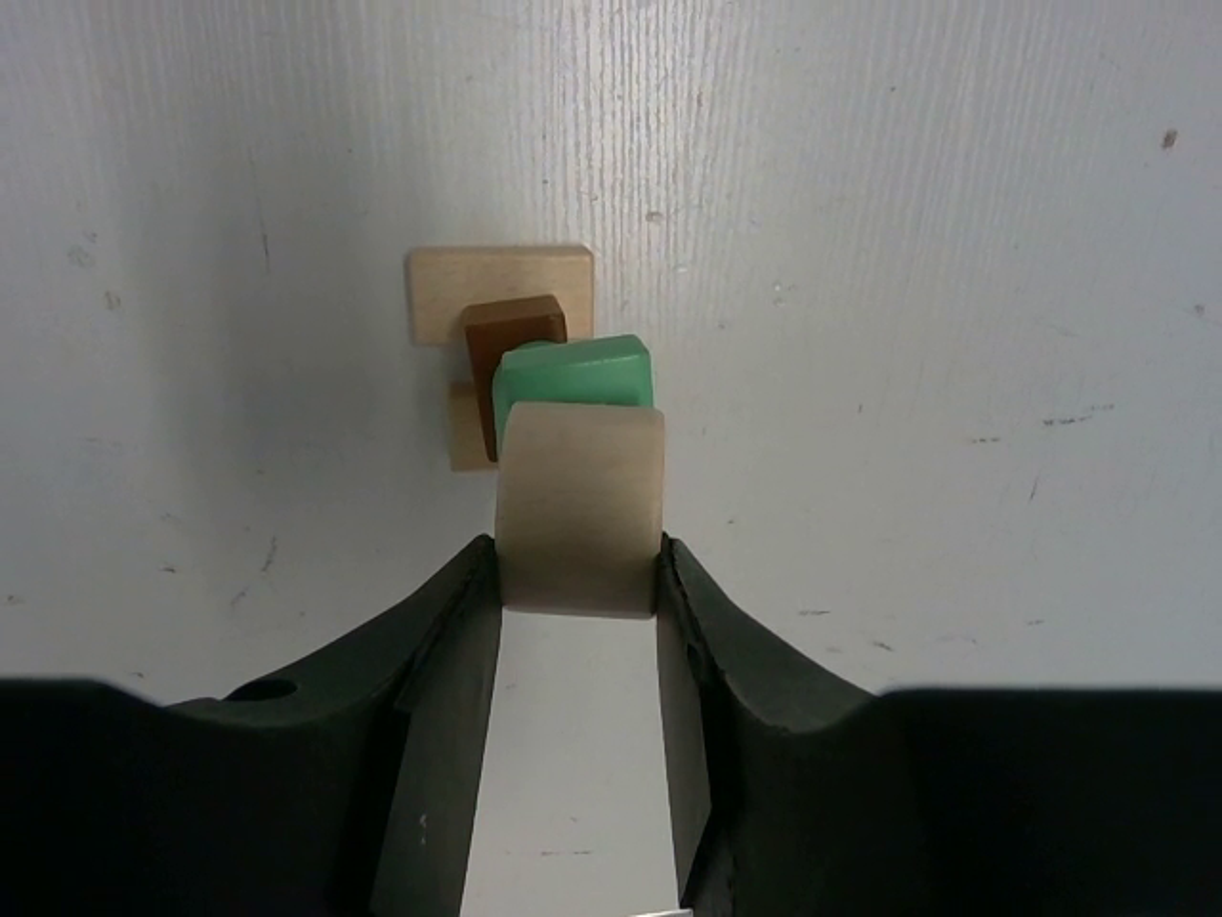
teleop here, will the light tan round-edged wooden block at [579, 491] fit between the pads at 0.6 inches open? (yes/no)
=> no
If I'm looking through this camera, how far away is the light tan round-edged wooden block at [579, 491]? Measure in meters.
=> 0.142 meters
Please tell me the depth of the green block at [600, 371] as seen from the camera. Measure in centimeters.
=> 15.5 centimeters
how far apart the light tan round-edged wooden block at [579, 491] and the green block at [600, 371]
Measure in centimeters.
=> 2.8 centimeters
